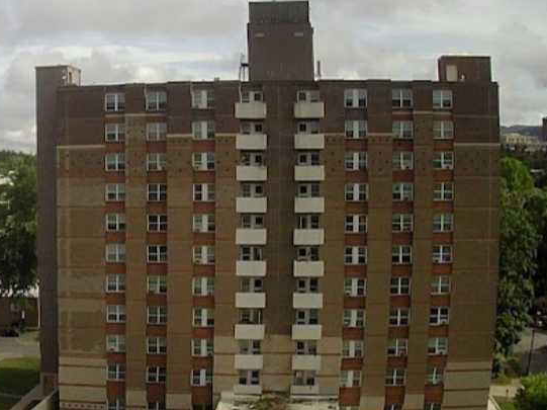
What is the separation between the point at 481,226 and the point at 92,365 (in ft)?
89.7

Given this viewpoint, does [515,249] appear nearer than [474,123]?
No

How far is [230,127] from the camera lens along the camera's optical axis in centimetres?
4369

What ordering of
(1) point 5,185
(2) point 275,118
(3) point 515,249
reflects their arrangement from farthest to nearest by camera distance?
(1) point 5,185
(3) point 515,249
(2) point 275,118

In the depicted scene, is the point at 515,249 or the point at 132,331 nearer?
the point at 132,331

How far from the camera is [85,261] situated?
4530cm

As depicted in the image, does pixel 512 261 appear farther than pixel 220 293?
Yes

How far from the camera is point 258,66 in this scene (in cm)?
4636

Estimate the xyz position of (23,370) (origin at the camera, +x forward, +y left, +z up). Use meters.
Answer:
(56.18, 20.50, -13.52)

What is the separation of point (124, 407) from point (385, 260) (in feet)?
65.4

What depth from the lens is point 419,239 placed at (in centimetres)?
4426

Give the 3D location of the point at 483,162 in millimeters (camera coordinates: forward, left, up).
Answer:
(44414, -13595, 2747)

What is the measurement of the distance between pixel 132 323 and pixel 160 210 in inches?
304

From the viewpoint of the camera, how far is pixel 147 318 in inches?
1779

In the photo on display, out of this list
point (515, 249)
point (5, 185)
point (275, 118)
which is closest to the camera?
point (275, 118)

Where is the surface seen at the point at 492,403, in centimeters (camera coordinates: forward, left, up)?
(4982, -1586, -1433)

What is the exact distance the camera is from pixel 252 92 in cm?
4399

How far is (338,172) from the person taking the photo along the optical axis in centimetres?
4377

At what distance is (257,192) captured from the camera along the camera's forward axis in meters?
44.1

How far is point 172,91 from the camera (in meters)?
44.2

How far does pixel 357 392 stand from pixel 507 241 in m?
21.4

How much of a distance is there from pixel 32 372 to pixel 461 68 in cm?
4067

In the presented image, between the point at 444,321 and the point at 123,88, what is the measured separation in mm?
26008
